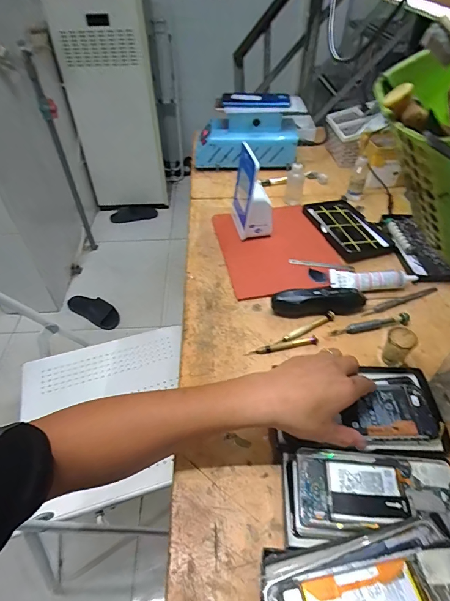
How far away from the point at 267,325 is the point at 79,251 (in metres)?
1.340

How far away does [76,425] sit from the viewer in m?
0.363

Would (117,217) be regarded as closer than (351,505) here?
No

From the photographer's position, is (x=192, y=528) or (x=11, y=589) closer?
(x=192, y=528)

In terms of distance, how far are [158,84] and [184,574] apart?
1.972 metres

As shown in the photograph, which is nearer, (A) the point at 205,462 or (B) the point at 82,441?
(B) the point at 82,441

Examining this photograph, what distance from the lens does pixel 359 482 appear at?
0.374 metres

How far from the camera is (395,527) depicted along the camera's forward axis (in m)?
0.338

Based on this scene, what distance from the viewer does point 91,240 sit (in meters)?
1.773

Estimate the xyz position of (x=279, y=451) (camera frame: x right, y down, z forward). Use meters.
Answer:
(0.062, 0.172, 0.411)

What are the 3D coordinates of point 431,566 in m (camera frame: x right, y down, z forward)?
(0.173, 0.223, 0.304)

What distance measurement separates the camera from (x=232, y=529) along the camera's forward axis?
364 millimetres

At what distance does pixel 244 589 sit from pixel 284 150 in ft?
2.608

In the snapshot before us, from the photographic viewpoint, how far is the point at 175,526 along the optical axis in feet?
1.192

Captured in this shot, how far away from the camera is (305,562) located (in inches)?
12.52

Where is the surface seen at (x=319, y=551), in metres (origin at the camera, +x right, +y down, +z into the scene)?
(0.085, 0.226, 0.327)

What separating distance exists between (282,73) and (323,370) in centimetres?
131.4

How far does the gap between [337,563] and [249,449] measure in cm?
13.8

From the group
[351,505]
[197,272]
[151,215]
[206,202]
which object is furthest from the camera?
[151,215]

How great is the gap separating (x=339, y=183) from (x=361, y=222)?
169 millimetres

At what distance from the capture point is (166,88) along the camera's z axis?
1.797m

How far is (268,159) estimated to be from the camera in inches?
33.55

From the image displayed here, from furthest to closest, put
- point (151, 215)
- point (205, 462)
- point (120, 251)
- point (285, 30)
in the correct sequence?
point (151, 215) > point (120, 251) > point (285, 30) > point (205, 462)
